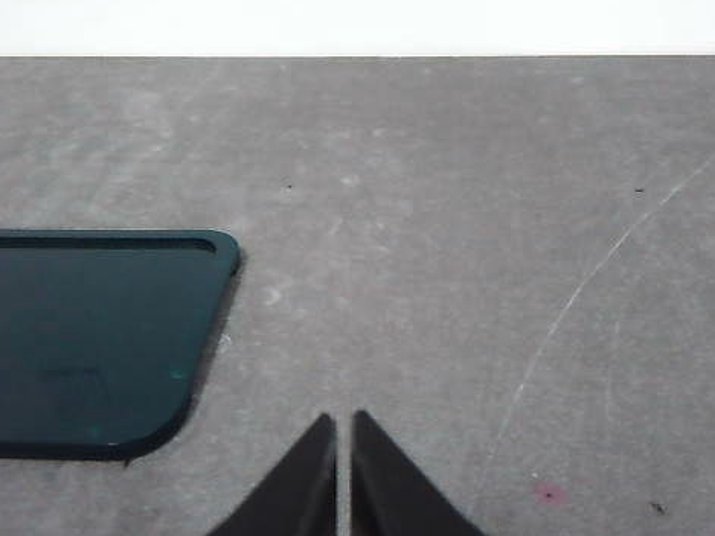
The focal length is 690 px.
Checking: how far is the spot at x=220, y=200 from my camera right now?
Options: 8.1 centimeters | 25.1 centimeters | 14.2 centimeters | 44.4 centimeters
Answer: 44.4 centimeters
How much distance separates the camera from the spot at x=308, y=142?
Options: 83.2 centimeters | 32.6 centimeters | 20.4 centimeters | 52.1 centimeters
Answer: 52.1 centimeters
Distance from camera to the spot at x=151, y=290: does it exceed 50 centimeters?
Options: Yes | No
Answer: No
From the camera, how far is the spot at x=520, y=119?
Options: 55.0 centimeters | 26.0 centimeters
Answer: 55.0 centimeters
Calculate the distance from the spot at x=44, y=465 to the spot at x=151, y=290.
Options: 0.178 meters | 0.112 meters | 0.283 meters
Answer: 0.112 meters
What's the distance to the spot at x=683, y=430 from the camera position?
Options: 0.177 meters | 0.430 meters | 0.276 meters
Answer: 0.276 meters
